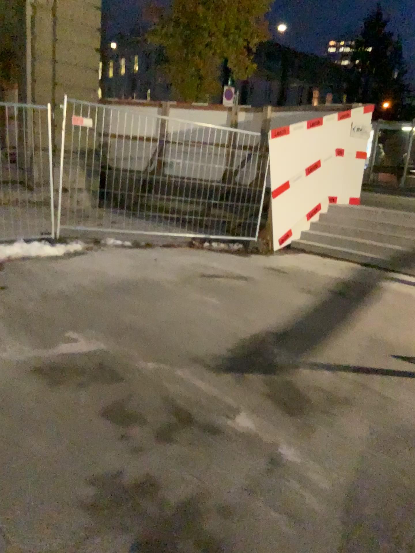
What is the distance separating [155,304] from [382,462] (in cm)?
260

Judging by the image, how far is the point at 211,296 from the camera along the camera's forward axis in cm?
476

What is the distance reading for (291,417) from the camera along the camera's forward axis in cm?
271

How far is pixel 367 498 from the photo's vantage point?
2088 mm

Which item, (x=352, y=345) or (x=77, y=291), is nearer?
(x=352, y=345)

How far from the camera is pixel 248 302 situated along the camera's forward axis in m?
4.66

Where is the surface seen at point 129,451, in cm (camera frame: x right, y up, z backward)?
(-39, -91, -232)

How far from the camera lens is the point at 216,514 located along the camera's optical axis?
6.35ft

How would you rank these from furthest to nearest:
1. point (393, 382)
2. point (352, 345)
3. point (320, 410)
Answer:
point (352, 345) > point (393, 382) > point (320, 410)

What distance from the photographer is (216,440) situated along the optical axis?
2451 millimetres

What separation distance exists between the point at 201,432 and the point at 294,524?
745 mm

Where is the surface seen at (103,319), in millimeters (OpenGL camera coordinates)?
(-900, -431, -4047)

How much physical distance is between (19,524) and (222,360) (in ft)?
6.01

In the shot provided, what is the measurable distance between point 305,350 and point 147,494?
78.0 inches

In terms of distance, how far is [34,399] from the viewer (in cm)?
275

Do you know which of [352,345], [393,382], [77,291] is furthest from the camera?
[77,291]

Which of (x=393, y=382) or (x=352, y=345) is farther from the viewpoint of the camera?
(x=352, y=345)

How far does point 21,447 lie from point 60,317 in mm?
1821

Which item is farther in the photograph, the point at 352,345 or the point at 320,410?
the point at 352,345

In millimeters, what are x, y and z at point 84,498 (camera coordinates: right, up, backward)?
(-528, -987, -1998)

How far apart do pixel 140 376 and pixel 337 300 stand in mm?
2660

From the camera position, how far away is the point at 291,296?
4.96m

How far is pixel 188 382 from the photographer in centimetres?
307
